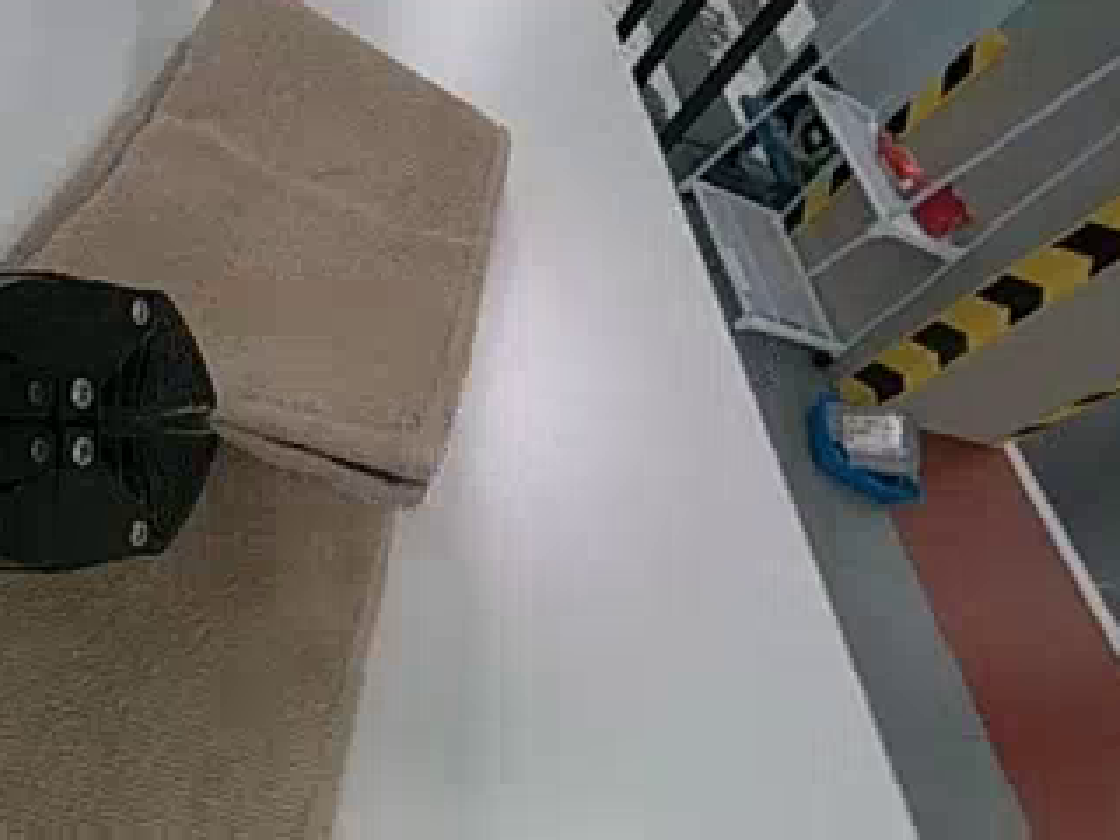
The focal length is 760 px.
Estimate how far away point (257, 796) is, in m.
0.226
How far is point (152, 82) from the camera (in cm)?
36.1
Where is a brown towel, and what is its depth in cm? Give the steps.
Location: (285, 194)
Edge pixels: (125, 122), (468, 351)
Span in pixels = sqrt((468 - 125)^2 + (351 - 122)^2) = 412 px
Real span ≈ 18.3 cm
Distance = focal length * real span / span in pixels = 760 * 18.3 / 412 = 33.8 cm
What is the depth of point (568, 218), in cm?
47.9
